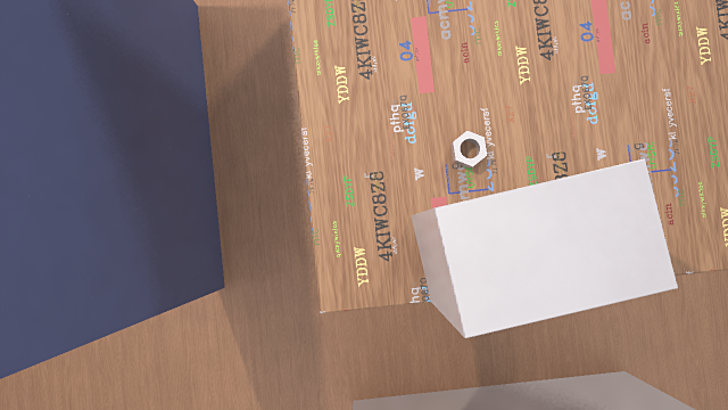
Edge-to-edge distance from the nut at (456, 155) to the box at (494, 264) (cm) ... 4.1 centimeters
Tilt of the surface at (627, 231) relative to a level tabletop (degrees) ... 0 degrees
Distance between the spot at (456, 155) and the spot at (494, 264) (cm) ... 25.8 centimeters
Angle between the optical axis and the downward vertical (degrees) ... 2 degrees
